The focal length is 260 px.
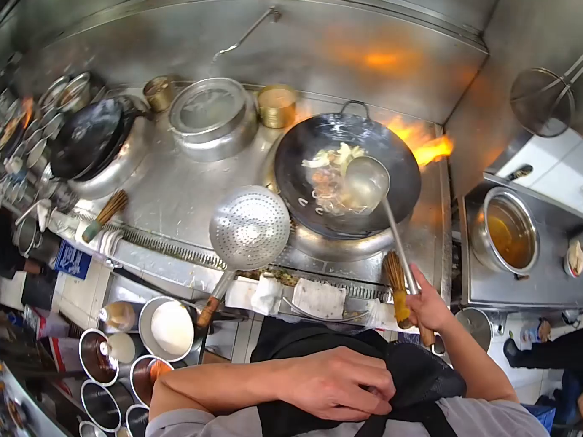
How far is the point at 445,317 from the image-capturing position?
407 millimetres

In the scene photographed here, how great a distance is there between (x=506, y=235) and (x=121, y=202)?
1.472 metres

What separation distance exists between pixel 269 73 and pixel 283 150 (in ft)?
1.613

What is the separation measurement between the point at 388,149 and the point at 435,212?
323mm

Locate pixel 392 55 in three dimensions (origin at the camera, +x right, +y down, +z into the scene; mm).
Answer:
(382, -651, 819)

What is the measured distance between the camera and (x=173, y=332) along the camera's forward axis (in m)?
0.603

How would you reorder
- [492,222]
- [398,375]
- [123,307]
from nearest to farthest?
[398,375] < [123,307] < [492,222]

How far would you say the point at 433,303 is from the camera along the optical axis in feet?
1.424

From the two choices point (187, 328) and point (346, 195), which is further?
point (346, 195)

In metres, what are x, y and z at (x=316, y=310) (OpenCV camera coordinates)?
(0.067, 0.259, 0.694)

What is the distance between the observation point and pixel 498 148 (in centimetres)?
60.7

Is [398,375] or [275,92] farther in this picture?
[275,92]

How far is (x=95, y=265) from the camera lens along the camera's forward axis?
161.3 cm

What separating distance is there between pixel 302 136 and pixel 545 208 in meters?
1.219

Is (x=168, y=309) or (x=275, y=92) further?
(x=275, y=92)

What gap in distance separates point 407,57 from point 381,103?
0.271 meters

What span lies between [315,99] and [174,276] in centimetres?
91.5

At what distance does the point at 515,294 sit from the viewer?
0.633 meters

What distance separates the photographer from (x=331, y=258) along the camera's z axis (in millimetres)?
814

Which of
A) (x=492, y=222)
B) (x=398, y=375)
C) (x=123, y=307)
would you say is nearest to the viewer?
(x=398, y=375)

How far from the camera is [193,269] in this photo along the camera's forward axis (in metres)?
0.768

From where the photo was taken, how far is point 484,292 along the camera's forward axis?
2.109 ft

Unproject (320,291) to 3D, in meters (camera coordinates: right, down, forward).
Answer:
(0.079, 0.206, 0.706)
